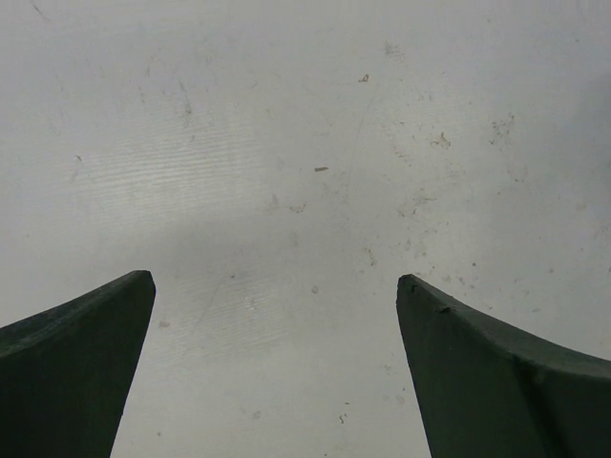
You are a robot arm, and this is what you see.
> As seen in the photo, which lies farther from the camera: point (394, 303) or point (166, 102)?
point (394, 303)
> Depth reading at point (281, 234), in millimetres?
370 millimetres
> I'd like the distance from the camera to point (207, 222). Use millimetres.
354 millimetres
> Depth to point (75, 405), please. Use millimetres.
94 millimetres
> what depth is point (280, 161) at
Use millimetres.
366 millimetres
